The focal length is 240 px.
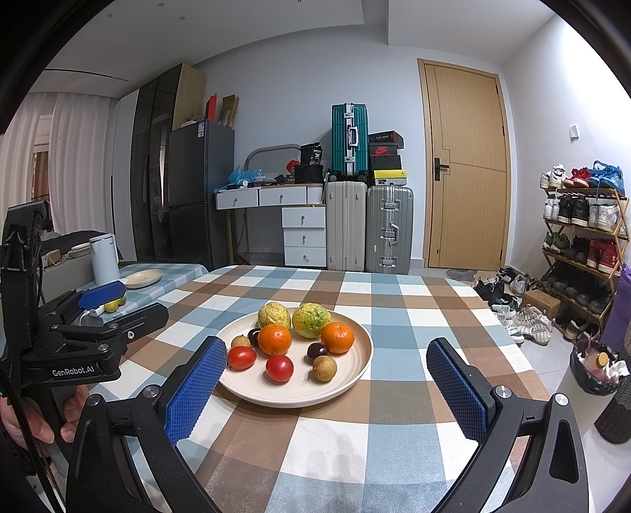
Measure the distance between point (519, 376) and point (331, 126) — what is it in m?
2.387

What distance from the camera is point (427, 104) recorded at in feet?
5.848

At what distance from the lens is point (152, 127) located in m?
1.824

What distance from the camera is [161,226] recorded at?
2.186 m

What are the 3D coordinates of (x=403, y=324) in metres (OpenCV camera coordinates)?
(0.124, 0.082, 0.372)

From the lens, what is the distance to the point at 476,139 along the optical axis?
1.794 m

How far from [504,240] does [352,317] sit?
250.1cm

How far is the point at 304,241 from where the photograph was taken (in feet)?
6.268

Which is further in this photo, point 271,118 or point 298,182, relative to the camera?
point 271,118

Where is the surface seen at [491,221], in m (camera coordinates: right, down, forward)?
(1.690, -0.527, 2.021)

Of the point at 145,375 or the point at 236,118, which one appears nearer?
the point at 145,375

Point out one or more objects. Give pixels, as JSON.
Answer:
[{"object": "cream plate", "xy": [357, 369]}]

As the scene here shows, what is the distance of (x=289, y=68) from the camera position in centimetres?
186.5

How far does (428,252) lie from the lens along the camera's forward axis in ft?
7.396

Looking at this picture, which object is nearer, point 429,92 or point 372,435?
point 372,435

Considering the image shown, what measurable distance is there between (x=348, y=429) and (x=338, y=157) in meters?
1.845

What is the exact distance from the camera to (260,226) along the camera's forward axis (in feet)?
7.842

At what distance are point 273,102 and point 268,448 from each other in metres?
2.716
